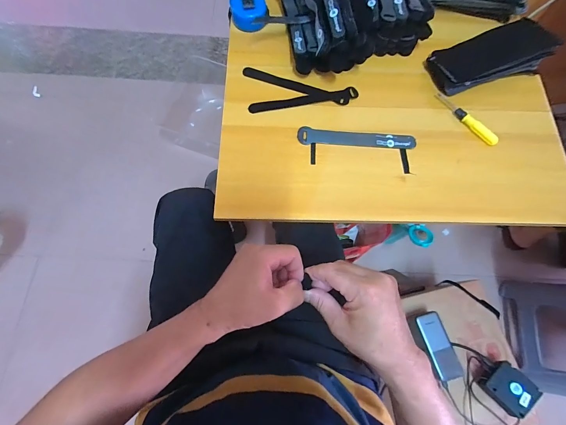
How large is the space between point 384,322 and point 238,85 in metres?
0.446

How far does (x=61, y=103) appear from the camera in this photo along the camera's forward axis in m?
1.061

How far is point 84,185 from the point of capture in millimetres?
961

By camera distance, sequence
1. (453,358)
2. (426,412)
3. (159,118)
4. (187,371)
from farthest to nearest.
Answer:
(159,118), (453,358), (187,371), (426,412)

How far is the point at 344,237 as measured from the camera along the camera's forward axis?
0.936 metres

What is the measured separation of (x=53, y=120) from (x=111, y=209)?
0.411m

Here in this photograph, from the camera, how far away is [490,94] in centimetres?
58.6

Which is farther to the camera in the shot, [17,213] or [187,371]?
[17,213]

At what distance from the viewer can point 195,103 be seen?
3.451 ft

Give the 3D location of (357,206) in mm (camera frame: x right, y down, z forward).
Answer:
(122, -11, 468)

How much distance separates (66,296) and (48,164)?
44.4 centimetres

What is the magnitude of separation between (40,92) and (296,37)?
3.621 feet

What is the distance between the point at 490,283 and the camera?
0.913 metres

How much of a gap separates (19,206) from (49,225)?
0.108 m

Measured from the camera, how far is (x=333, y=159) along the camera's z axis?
48.2 cm

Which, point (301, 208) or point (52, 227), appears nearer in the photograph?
point (301, 208)

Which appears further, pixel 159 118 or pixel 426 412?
pixel 159 118

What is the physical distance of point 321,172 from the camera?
18.76 inches

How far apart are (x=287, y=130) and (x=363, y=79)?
0.179 meters

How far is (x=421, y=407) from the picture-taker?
26.9 cm

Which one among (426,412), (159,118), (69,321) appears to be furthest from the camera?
(159,118)

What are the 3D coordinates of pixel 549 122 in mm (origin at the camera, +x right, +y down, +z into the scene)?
(467, -158, 499)

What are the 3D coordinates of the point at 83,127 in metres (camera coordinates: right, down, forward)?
(-0.730, -0.312, 1.041)
